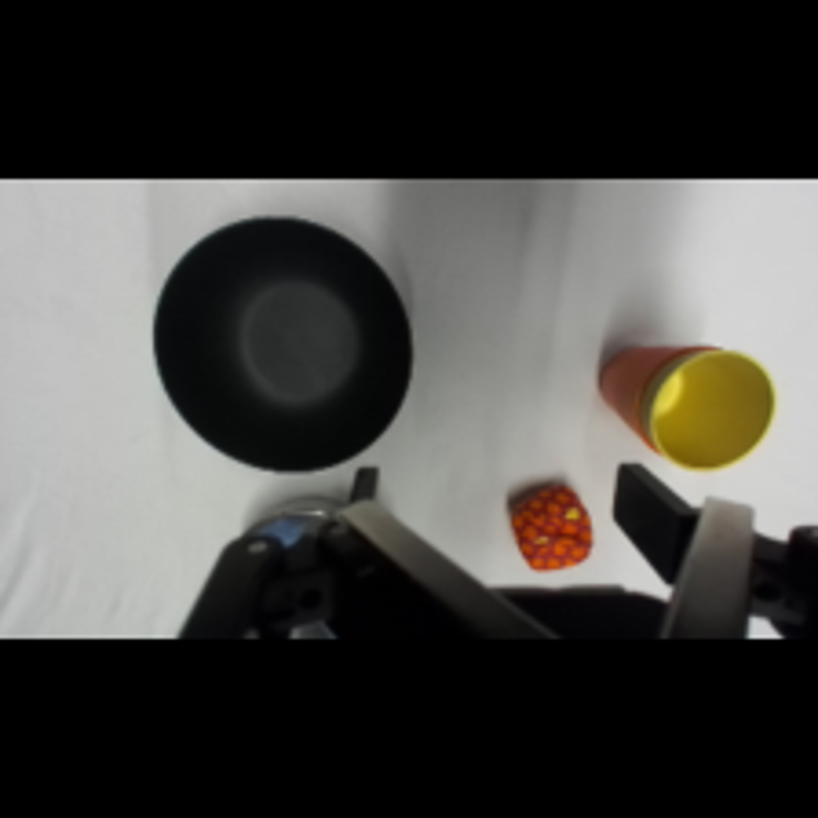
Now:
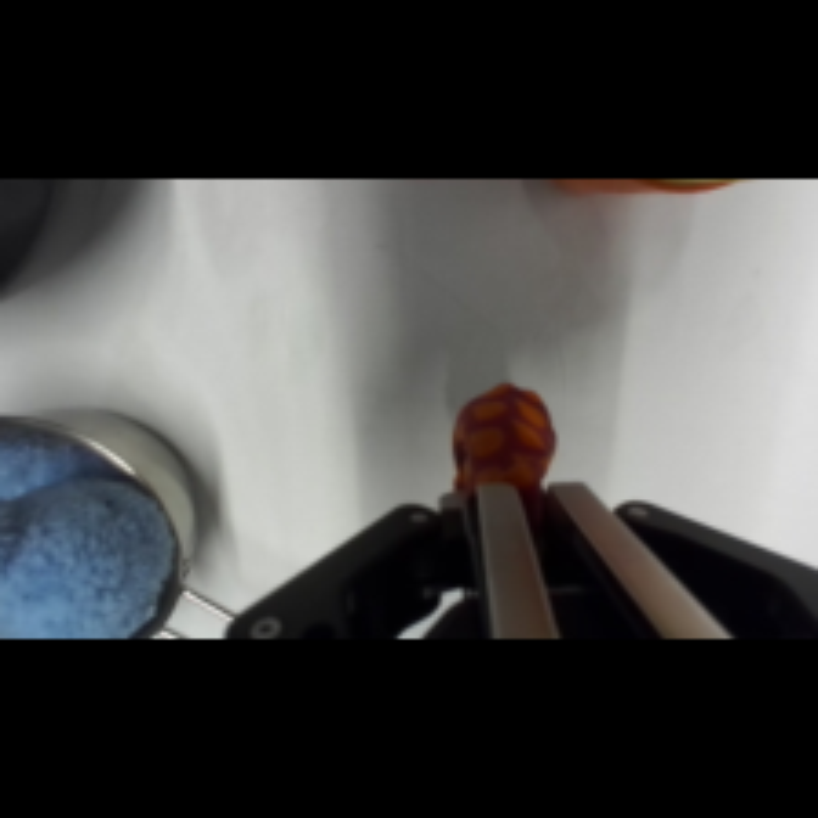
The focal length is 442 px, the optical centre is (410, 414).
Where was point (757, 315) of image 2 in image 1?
[704, 480]
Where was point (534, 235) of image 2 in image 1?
[589, 429]
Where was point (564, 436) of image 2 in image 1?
[592, 535]
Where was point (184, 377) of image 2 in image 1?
[383, 483]
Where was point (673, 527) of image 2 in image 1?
on the gripper
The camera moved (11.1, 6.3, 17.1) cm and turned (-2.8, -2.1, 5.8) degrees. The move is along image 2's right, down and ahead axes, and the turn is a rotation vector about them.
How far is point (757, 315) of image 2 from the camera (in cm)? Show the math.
Same point in image 1: (704, 480)
Lens distortion: small
Without the rotation = (704, 480) rotated by (2.8, 2.1, -5.8) degrees = (731, 428)
Disparity in y = 428 - 315 = 113 px
Pixels from centre = 428 - 414 = 14 px
Depth = (focal length * move down - pixels from centre * move ahead) / disparity = (442 * 6.3 - 14 * 17.1) / 113 = (2784.6 - 239.4) / 113 = 2545.2 / 113 = 22.5 cm
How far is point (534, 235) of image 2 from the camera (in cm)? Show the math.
Same point in image 1: (589, 429)
Lens distortion: small
Without the rotation = (589, 429) rotated by (2.8, 2.1, -5.8) degrees = (608, 388)
Disparity in y = 388 - 235 = 153 px
Pixels from centre = 388 - 414 = -26 px
Depth = (focal length * move down - pixels from centre * move ahead) / disparity = (442 * 6.3 - (-26) * 17.1) / 153 = (2784.6 - (-444.6)) / 153 = 3229.2 / 153 = 21.1 cm
